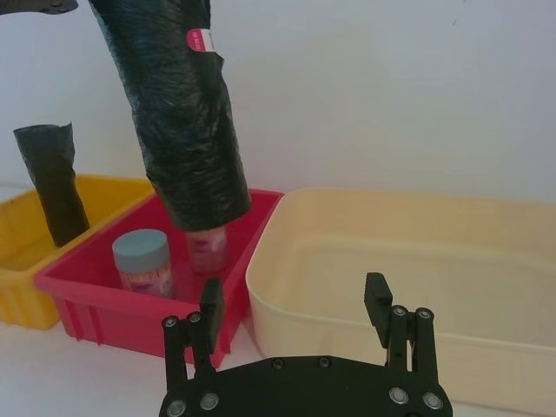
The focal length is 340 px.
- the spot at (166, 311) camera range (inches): 10.5
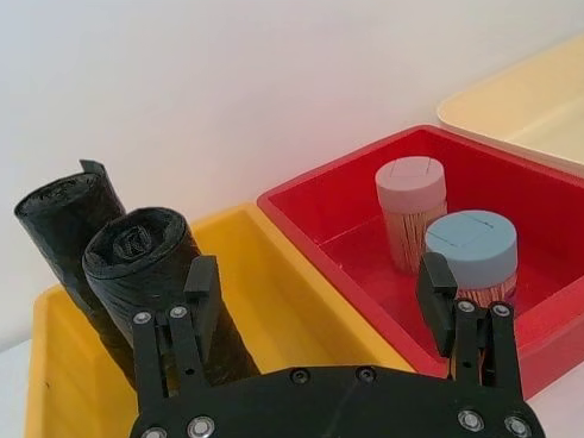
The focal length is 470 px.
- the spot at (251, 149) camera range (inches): 17.9
